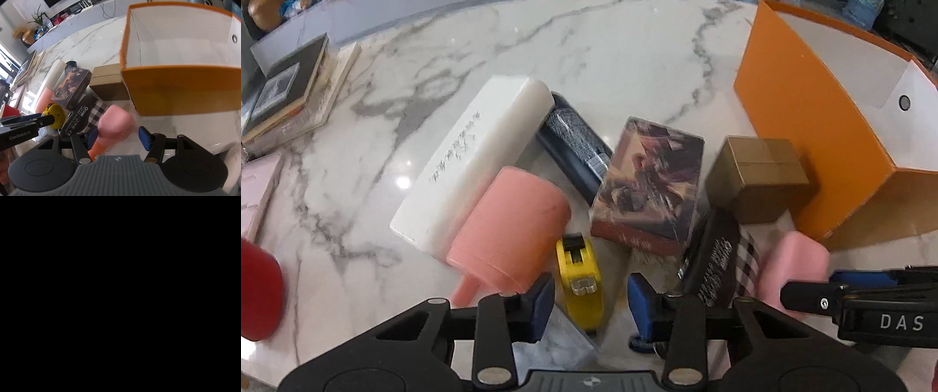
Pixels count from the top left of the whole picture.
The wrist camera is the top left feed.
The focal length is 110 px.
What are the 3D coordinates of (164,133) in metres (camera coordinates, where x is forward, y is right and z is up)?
(0.166, 0.074, -0.051)

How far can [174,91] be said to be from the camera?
111 millimetres

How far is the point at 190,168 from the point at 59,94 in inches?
8.99

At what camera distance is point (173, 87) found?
0.104 metres

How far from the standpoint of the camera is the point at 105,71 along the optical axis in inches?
7.30

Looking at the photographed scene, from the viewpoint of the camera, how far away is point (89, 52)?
1.114 feet

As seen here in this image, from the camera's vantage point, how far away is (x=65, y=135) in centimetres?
18.0

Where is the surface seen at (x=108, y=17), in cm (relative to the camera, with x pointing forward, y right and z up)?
(131.9, -13.8, 122.1)

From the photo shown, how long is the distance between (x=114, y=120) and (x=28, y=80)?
1.930 ft

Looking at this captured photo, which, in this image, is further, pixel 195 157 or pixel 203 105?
pixel 203 105

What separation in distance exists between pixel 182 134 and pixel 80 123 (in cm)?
17.1

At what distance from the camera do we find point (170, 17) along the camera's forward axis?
0.620 ft

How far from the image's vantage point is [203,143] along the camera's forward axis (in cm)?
13.4

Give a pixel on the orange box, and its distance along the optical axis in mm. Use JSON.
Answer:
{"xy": [180, 84], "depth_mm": 99}

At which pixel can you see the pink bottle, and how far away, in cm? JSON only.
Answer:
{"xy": [116, 122], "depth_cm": 15.6}

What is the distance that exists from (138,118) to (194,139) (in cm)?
10.2

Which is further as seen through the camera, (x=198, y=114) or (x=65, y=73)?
(x=65, y=73)

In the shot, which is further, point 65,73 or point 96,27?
point 96,27

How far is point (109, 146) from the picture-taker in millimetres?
164
